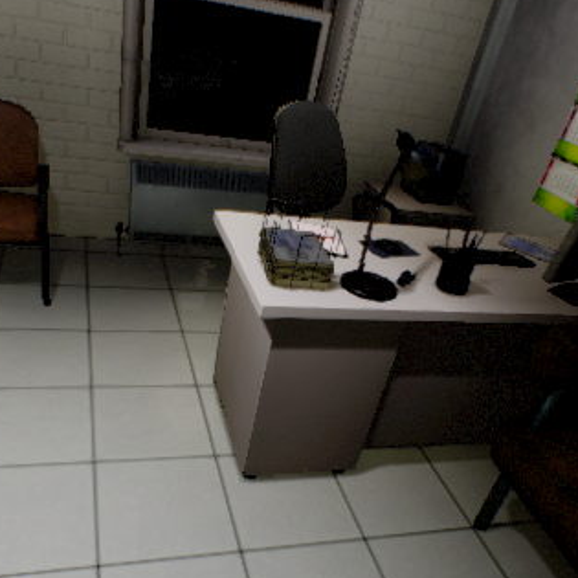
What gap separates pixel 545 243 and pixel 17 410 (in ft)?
8.64

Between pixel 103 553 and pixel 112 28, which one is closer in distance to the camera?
pixel 103 553

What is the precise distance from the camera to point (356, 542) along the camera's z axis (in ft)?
7.11

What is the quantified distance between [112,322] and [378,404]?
5.31 ft

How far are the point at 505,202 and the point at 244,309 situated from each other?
82.5 inches

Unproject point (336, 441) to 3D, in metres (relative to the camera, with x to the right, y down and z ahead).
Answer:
(0.19, 0.63, 2.35)

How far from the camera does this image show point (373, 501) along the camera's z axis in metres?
2.38

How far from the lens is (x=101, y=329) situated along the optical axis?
314 centimetres

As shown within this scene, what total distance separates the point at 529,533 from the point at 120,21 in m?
3.31

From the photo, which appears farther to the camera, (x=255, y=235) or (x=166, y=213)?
(x=166, y=213)

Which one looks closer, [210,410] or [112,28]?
[210,410]

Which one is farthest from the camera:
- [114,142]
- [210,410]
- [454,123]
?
[454,123]

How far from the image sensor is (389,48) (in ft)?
12.9

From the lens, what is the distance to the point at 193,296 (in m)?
3.67

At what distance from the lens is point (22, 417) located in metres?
2.41

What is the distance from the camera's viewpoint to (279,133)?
319cm

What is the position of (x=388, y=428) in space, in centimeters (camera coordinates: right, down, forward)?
(42, 60, 245)

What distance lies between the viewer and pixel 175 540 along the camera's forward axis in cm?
200

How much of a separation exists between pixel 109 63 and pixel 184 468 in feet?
7.81

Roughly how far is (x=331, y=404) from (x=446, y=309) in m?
0.56

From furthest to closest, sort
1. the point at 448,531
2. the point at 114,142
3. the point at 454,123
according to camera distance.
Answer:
the point at 454,123
the point at 114,142
the point at 448,531

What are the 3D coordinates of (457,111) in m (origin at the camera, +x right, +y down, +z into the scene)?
(1.13, -1.17, 4.25)

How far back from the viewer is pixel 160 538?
6.56 ft
